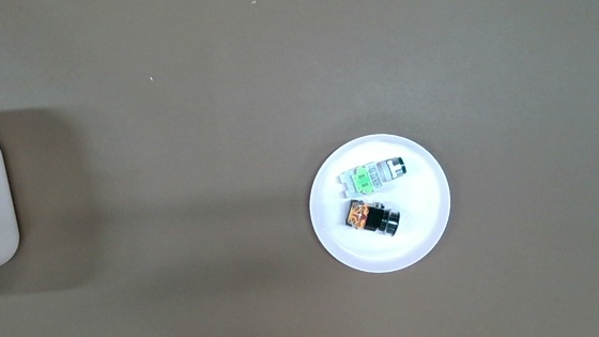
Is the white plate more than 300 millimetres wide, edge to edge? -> no
